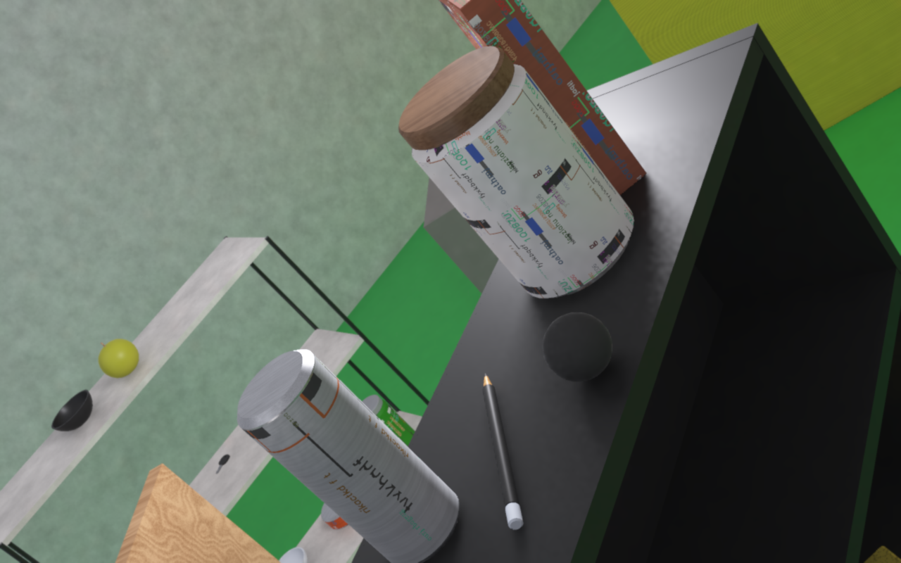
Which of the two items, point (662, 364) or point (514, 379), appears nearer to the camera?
point (514, 379)

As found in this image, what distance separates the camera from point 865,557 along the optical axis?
3.386 feet

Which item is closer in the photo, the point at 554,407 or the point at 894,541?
the point at 554,407

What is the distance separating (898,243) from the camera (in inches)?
101.82

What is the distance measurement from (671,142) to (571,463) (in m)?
0.279

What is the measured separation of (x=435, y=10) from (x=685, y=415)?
372.2 centimetres

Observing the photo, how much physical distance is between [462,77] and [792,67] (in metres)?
2.559

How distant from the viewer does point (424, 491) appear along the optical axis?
59.2 cm

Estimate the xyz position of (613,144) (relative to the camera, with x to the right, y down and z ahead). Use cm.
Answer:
(11.1, -9.3, 73.9)

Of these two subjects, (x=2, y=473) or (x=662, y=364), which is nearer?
(x=662, y=364)

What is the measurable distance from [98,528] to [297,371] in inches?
136.63

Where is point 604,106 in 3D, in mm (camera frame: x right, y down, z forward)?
(124, -140, 873)

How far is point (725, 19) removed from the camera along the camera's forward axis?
292.9 centimetres

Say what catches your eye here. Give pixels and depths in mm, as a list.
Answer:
- can (348, 457): 564 mm

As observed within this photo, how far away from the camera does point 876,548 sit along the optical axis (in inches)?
40.59

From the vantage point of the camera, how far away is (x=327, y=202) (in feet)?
13.751

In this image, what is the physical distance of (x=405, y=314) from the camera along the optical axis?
12.973ft

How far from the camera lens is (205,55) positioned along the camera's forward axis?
3895mm
